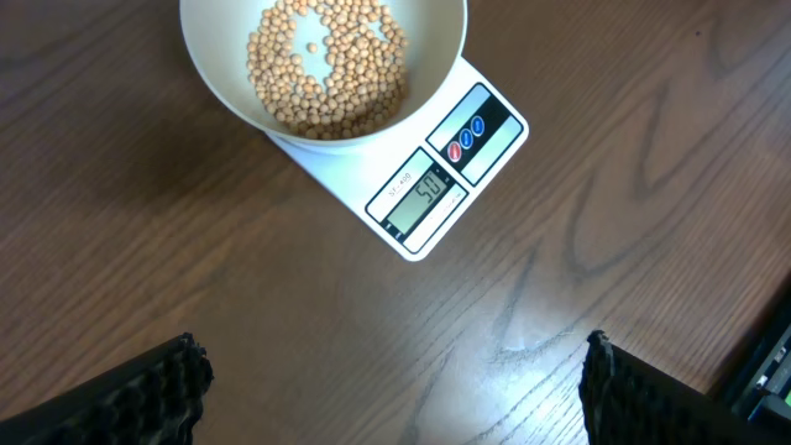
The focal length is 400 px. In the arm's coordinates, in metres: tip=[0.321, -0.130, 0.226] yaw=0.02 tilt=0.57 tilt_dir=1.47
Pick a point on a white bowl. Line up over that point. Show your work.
White bowl: pixel (220, 22)
Where the gripper would land: (373, 296)
Offset right in the image ≈ -0.102 m
Offset up in the image ≈ 0.176 m
Image right, in the arm's axes = (cos(yaw), sin(yaw)) = (cos(0.02), sin(0.02)) = (1.000, 0.020)
Image up, in the arm's axes = (-sin(yaw), cos(yaw)) = (-0.020, 1.000)
Move = offset right × image right + offset up × image up = -0.102 × (1.000, 0.020) + 0.176 × (-0.020, 1.000) = (-0.106, 0.174) m
Goal = tip + move = (0.321, -0.130) + (-0.106, 0.174) = (0.215, 0.044) m
Distance to move = √((-0.106)² + 0.174²) = 0.204 m
Lined up to begin with (within 0.02 m)? 0.204 ≥ 0.02, so no
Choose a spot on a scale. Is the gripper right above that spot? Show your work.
Scale: pixel (429, 168)
Where the gripper would land: (373, 296)
Offset right in the image ≈ 0.042 m
Offset up in the image ≈ 0.100 m
Image right, in the arm's axes = (cos(yaw), sin(yaw)) = (cos(0.02), sin(0.02)) = (1.000, 0.020)
Image up, in the arm's axes = (-sin(yaw), cos(yaw)) = (-0.020, 1.000)
Move = offset right × image right + offset up × image up = 0.042 × (1.000, 0.020) + 0.100 × (-0.020, 1.000) = (0.040, 0.101) m
Goal = tip + move = (0.321, -0.130) + (0.040, 0.101) = (0.361, -0.029) m
Distance to move = √(0.040² + 0.101²) = 0.109 m
Lined up (within 0.02 m)? 0.109 ≥ 0.02, so no
